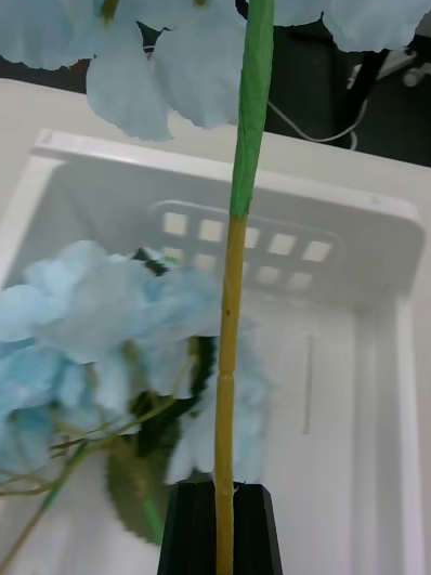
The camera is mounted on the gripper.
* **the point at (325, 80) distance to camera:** 161.0 cm
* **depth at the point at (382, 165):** 44.0 cm
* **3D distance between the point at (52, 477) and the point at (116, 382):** 13.6 cm
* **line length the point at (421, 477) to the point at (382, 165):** 30.0 cm
